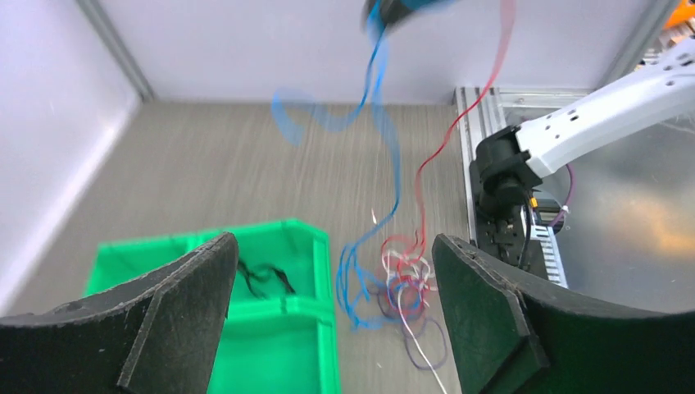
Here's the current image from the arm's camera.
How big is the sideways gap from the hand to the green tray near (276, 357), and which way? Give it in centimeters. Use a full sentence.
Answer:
Centering the tool tip on the green tray near (276, 357) calls for a sideways translation of 9.1cm to the left.
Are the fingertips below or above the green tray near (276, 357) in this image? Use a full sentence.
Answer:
In the image, the fingertips are above the green tray near (276, 357).
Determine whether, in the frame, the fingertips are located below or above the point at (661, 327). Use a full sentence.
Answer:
In the frame, the fingertips are above the point at (661, 327).
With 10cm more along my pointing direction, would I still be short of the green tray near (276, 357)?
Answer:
no
